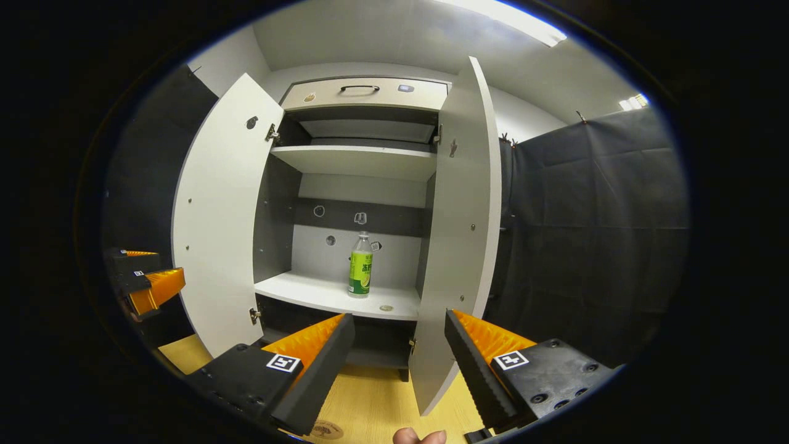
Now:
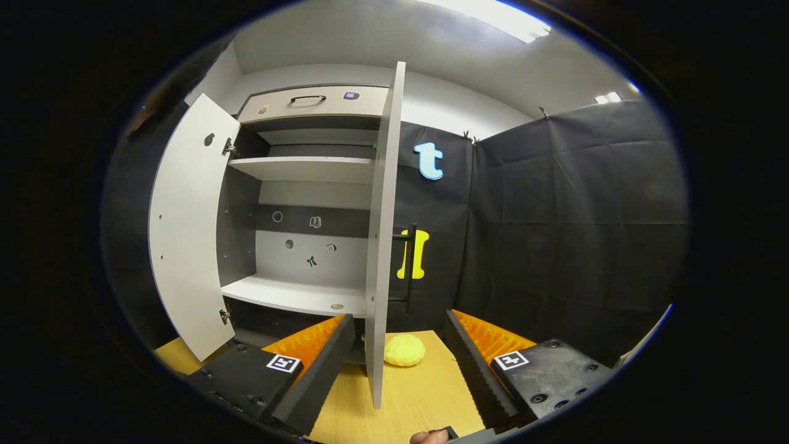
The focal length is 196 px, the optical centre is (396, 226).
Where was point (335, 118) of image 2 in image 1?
[389, 110]
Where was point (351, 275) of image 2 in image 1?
[399, 276]
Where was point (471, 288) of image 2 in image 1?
[510, 293]
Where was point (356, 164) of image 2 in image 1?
[414, 158]
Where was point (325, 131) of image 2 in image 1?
[375, 123]
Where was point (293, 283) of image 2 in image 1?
[333, 282]
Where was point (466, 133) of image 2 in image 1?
[504, 135]
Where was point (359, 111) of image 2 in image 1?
[416, 103]
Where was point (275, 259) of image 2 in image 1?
[314, 256]
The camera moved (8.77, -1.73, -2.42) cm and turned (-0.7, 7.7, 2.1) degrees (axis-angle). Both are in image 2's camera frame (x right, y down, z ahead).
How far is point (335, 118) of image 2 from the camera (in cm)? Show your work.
Match in image 1: (389, 110)
Lens distortion: too large to triangulate
Estimated depth ≈ 48.2 cm
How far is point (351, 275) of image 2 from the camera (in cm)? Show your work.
Match in image 1: (399, 276)
Lens distortion: too large to triangulate
Estimated depth ≈ 75.5 cm
